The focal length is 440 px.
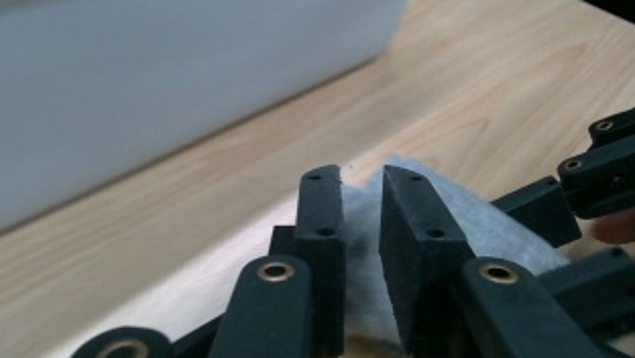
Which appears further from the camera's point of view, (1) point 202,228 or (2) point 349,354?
(1) point 202,228

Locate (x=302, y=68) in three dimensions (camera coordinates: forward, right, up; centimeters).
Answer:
(19.4, -0.7, 4.9)

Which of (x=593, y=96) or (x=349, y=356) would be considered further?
(x=593, y=96)

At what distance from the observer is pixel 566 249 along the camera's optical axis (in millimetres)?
169

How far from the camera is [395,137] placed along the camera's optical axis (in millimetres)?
203

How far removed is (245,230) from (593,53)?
0.907 ft

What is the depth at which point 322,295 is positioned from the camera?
7.5cm

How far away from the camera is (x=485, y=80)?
0.823 ft

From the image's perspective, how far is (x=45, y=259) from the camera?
134 millimetres

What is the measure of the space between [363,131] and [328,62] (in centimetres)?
3.7

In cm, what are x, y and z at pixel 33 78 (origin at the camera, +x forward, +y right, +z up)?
(11.0, -7.1, 2.5)

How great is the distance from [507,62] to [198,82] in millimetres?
200

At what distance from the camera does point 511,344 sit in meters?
0.052

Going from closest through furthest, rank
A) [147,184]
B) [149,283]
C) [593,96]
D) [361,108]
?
1. [149,283]
2. [147,184]
3. [361,108]
4. [593,96]

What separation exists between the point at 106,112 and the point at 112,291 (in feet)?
0.177

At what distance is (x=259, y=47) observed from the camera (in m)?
0.165

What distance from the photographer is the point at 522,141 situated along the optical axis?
21.7cm

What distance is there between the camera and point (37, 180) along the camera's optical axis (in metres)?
0.132

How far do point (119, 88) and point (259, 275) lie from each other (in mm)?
92

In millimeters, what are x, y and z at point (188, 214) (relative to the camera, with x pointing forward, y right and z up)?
(155, -45, -12)

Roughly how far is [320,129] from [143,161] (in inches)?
3.00

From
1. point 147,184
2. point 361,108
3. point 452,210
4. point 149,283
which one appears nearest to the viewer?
point 452,210

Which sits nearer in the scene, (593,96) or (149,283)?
(149,283)
